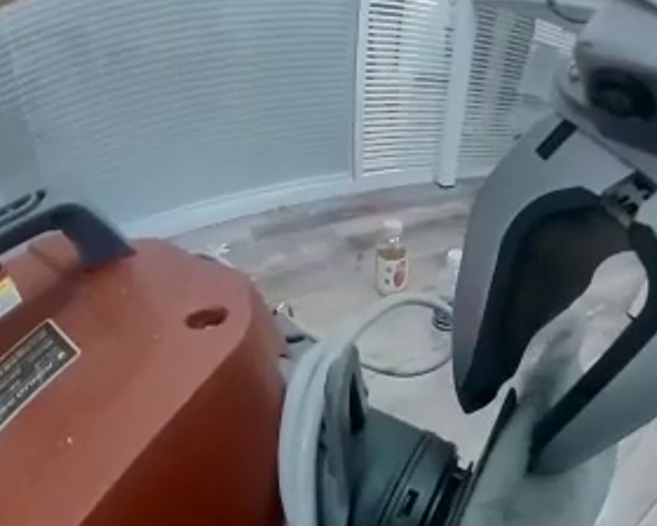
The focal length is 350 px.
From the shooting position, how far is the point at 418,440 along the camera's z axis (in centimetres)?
11.0

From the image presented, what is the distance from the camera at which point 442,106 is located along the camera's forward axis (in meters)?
1.301

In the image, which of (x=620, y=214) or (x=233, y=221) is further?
(x=233, y=221)

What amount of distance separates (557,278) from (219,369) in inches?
4.90

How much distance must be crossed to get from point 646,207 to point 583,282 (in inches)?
2.53

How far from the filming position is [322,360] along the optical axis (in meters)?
0.121

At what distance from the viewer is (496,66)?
1.247m

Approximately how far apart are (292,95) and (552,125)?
1.139 m

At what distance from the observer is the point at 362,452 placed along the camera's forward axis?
10.6cm

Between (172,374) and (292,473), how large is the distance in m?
0.045

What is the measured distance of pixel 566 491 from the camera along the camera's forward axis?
9.3 centimetres

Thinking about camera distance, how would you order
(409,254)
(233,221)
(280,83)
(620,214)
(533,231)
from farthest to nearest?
(233,221) → (280,83) → (409,254) → (533,231) → (620,214)

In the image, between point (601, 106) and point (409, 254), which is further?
point (409, 254)

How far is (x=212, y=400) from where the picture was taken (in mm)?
87

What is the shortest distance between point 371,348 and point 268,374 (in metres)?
0.605

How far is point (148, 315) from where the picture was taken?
0.377 feet

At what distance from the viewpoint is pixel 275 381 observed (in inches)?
4.57

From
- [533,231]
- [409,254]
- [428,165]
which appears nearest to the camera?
[533,231]

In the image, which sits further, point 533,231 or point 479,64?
point 479,64

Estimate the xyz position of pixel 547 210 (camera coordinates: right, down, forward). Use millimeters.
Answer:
(70, -21, 105)

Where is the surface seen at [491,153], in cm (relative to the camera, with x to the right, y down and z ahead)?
(66.9, -51.0, 147.5)

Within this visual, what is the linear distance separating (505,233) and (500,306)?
0.086 feet

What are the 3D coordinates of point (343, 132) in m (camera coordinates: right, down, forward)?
(0.037, -0.438, 1.251)
